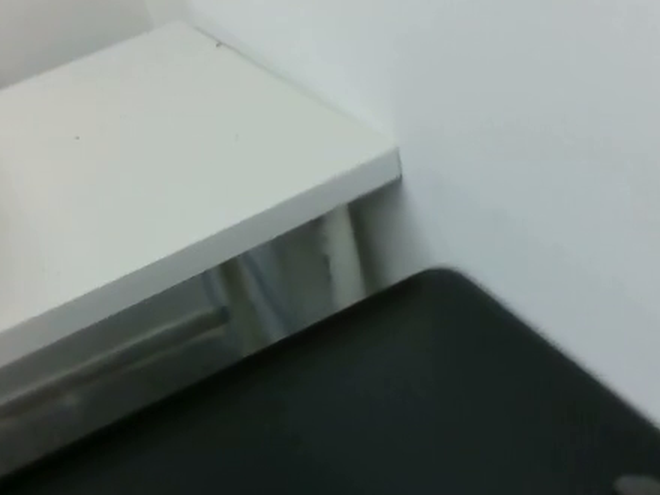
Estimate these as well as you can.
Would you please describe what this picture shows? A slightly blurry view shows a flat white surface with pale supports beneath it, next to a plain white wall, with a large dark flat surface in the foreground.
Camera distance of the surface at (x=356, y=320)? (in centimetres) Return JSON. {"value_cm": 78.5}
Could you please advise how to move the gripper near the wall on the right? Slowly, without bumping or scraping it
How far is the surface at (x=639, y=387) from me, looking through this camera? (in centimetres) Return JSON. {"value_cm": 62.4}
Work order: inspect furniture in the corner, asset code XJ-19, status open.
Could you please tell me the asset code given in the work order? XJ-19
Is it more than 50 cm from the camera to the white shelf @ (x=104, y=207)? Return JSON. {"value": true}
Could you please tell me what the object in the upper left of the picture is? A white tabletop or shelf
